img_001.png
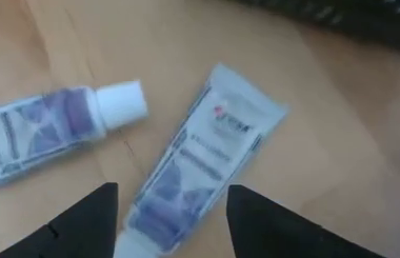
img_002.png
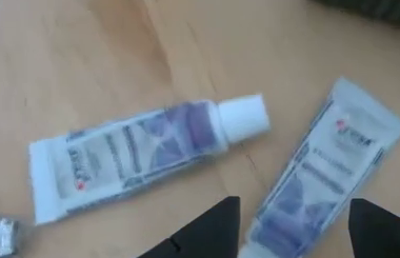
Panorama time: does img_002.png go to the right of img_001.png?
No
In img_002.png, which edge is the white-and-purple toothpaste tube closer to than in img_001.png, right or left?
Right
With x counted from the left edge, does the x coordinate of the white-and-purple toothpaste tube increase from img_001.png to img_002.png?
Yes
